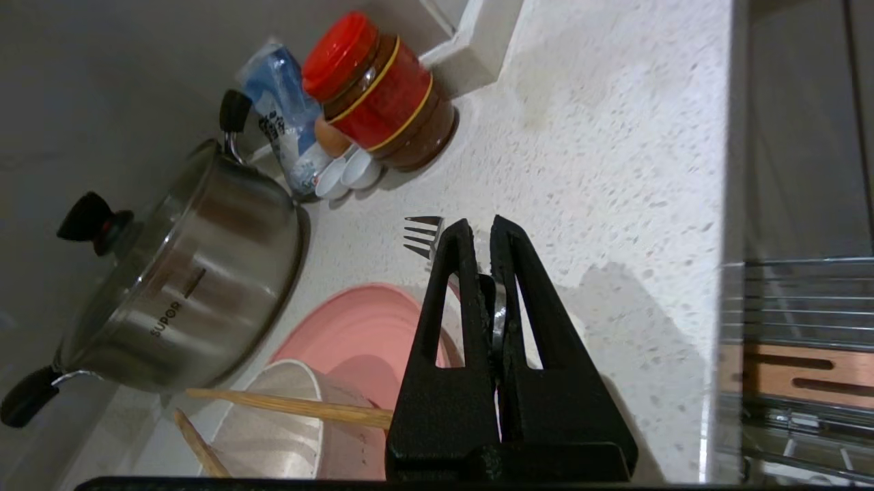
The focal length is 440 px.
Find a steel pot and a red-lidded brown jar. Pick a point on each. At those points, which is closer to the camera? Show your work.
Steel pot: pixel (177, 318), depth ≈ 38.8 cm
Red-lidded brown jar: pixel (377, 93), depth ≈ 34.0 cm
Compare the depths: 34.0 < 38.8
Answer: red-lidded brown jar
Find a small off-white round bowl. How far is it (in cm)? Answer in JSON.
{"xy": [362, 171], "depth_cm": 43.5}
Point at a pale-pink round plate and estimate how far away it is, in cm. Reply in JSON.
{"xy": [350, 339], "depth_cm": 31.5}
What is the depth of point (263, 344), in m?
0.441
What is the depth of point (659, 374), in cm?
18.5
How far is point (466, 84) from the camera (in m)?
0.399
